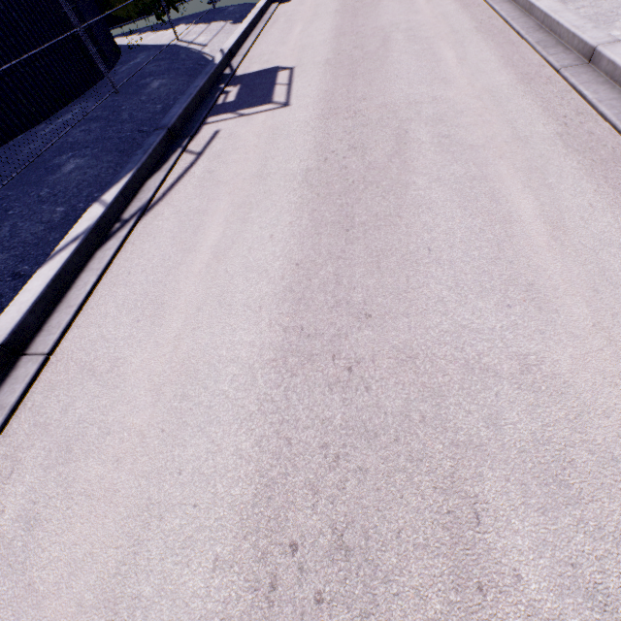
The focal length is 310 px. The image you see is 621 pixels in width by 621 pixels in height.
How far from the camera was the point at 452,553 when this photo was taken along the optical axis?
1837 millimetres

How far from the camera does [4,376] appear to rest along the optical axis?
3.33 metres

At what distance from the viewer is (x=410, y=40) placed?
23.9 ft

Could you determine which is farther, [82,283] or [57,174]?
[57,174]

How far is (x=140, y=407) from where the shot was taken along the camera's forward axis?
9.36 feet

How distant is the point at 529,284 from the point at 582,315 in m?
0.46

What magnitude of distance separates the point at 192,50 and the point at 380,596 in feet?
50.3

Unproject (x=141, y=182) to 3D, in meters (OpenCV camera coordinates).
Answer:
(-2.97, -2.24, 5.45)

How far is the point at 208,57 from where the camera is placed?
10.7 metres

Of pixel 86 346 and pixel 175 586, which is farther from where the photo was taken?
pixel 86 346

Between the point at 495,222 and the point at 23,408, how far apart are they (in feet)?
17.2

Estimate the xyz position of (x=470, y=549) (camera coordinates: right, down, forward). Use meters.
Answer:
(0.94, 1.41, 1.83)

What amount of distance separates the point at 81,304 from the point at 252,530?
3379mm

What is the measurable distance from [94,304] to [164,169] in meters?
3.03

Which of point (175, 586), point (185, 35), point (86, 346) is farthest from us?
point (185, 35)

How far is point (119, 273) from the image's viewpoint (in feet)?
13.6

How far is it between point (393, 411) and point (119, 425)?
2.39 meters

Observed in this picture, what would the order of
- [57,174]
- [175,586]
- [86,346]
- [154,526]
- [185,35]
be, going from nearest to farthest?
1. [175,586]
2. [154,526]
3. [86,346]
4. [57,174]
5. [185,35]

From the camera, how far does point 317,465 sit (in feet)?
7.43

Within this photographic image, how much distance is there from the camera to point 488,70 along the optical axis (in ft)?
18.2

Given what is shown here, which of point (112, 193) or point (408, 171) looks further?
point (112, 193)

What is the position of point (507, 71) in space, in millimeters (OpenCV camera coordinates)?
(3411, -4131, 5363)

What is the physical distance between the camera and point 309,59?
7.94m
